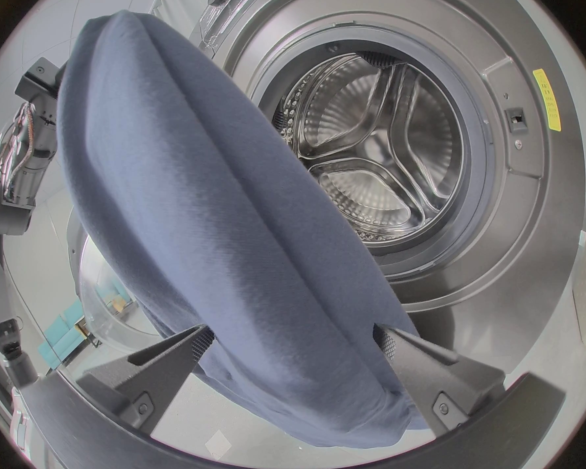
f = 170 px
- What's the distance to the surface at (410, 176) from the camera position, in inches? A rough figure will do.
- 14 in
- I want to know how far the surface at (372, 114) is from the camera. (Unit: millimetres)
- 341 mm
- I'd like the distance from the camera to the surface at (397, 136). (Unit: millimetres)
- 334 mm
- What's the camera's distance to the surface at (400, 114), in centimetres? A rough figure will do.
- 31 cm
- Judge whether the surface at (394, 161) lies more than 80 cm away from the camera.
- No
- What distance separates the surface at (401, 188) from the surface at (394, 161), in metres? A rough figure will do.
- 0.08 m
